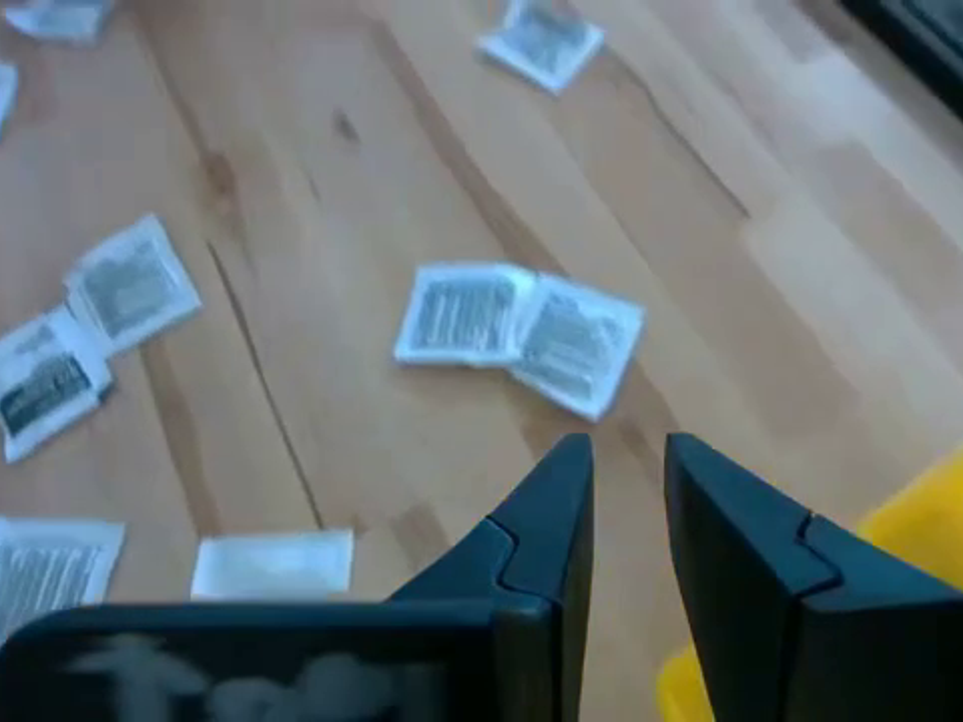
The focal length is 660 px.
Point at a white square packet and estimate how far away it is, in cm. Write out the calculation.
Position in the image: (131, 291)
Endpoints: (79, 315), (178, 260)
Size in the image = sqrt((178 - 79)**2 + (315 - 260)**2) = 113 px
Real size ~ 4.9 cm
Depth = focal length * real size / size in the image = 660 * 4.9 / 113 = 28.6 cm
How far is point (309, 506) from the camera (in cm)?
26.0
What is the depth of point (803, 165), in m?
0.323
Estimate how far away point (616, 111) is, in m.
0.339
